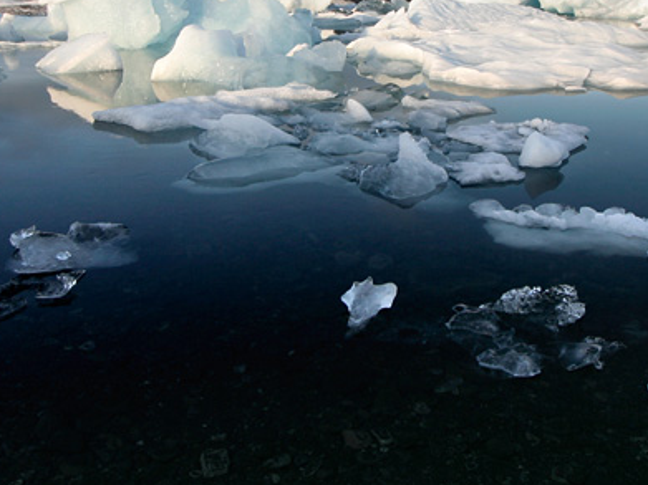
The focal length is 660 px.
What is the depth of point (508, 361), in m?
2.807
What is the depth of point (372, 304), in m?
3.254
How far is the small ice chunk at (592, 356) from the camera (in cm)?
284.8
